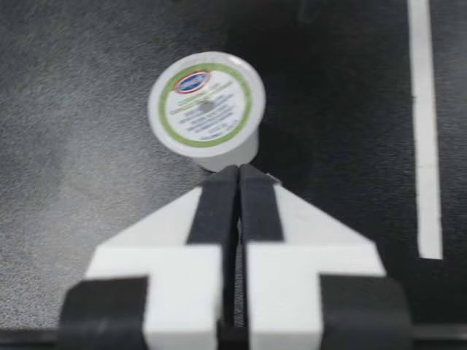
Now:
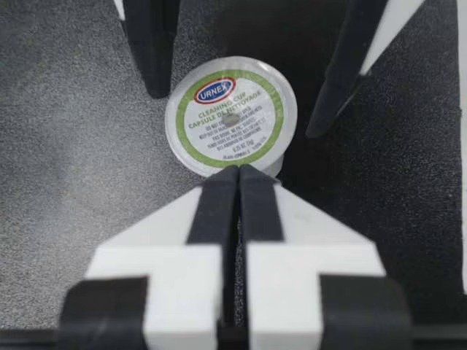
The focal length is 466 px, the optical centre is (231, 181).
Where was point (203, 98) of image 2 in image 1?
[181, 88]
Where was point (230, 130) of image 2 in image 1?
[206, 115]
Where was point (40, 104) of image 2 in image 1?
[38, 103]
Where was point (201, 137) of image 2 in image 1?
[181, 122]
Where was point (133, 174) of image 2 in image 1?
[123, 162]
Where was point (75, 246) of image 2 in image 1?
[72, 227]
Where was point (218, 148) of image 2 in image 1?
[196, 131]
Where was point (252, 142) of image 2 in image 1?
[225, 125]
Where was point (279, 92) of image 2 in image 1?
[247, 81]
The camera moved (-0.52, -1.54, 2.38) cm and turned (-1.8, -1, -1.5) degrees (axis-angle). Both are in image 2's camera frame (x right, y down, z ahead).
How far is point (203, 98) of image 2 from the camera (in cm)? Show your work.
Same point in image 1: (181, 88)
Lens distortion: small
Corrected for the turn = (181, 88) rotated by (1.8, 1, 1.5) degrees = (192, 72)
Disparity in y = 72 - 98 = -26 px
Pixels from centre = 72 - 181 = -109 px
Depth = (focal length * move down - pixels from centre * move ahead) / disparity = (466 * (-1.54) - (-109) * 2.38) / (-26) = (-717.64 - (-259.42)) / (-26) = -458.22 / (-26) = 17.6 cm
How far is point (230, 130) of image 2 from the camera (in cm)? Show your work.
Same point in image 1: (206, 115)
Lens distortion: small
Corrected for the turn = (206, 115) rotated by (1.8, 1, 1.5) degrees = (216, 100)
Disparity in y = 100 - 130 = -30 px
Pixels from centre = 100 - 181 = -81 px
Depth = (focal length * move down - pixels from centre * move ahead) / disparity = (466 * (-1.54) - (-81) * 2.38) / (-30) = (-717.64 - (-192.78)) / (-30) = -524.86 / (-30) = 17.5 cm
